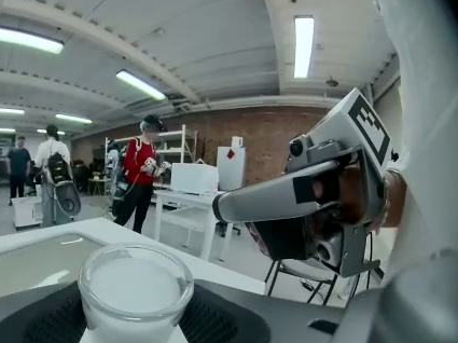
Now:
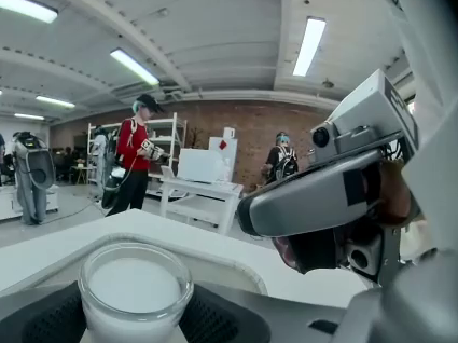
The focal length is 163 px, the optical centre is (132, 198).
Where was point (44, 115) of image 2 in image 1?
[65, 130]
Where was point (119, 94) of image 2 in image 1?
[132, 109]
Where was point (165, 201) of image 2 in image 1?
[159, 211]
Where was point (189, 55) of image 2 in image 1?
[191, 69]
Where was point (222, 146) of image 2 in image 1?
[230, 155]
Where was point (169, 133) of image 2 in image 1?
[179, 144]
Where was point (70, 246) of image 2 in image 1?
[43, 236]
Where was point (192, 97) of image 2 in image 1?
[200, 108]
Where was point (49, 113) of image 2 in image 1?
[69, 128]
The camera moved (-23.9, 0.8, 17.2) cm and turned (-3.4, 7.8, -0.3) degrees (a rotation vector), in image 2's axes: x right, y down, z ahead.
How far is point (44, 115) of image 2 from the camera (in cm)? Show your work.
Match in image 1: (65, 130)
Lens distortion: too large to triangulate
Depth by eye ≈ 529.9 cm
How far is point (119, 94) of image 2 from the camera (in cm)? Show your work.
Match in image 1: (132, 109)
Lens distortion: too large to triangulate
Depth by eye ≈ 410.0 cm
